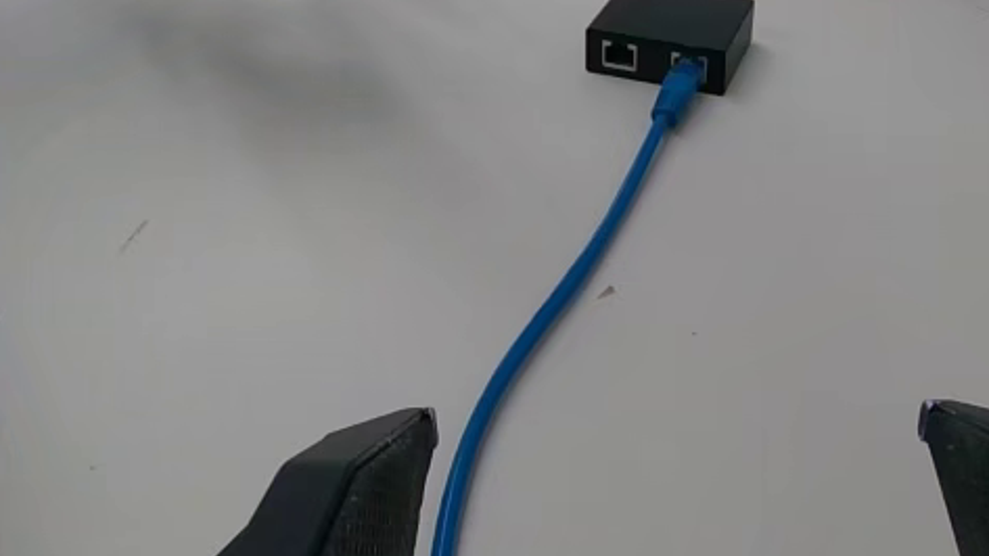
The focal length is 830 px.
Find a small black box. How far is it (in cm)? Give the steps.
Location: (647, 28)
Endpoints: (594, 22), (747, 48)
Size in the image = √((747 - 594)² + (48 - 22)²) = 155 px
Physical size ≈ 5.8 cm
Depth = focal length · physical size / size in the image = 830 · 5.8 / 155 = 31.1 cm
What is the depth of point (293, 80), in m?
0.31
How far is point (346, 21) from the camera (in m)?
0.34
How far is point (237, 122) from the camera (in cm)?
29.3
